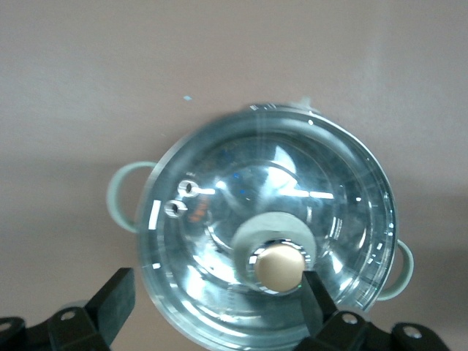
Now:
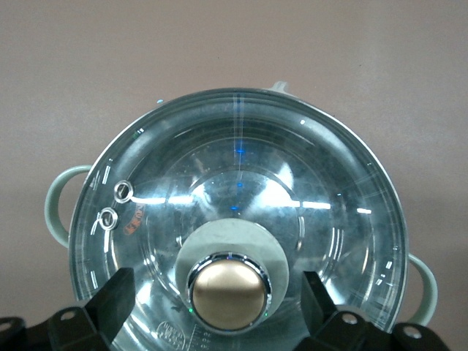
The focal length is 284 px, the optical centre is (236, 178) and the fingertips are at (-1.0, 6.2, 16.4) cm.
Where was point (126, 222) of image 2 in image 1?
[190, 212]
